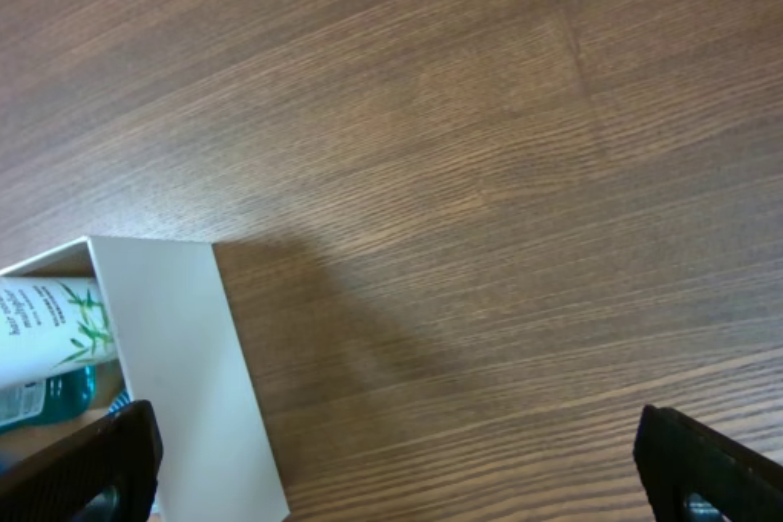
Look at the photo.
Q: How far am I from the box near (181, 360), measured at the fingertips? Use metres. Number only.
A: 0.216
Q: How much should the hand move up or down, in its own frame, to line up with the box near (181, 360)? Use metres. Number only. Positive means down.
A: 0.098
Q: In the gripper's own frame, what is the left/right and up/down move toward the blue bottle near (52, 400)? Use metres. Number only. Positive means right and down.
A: (-0.232, 0.152)
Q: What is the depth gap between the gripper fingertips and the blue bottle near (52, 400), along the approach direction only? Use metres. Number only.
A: 0.173
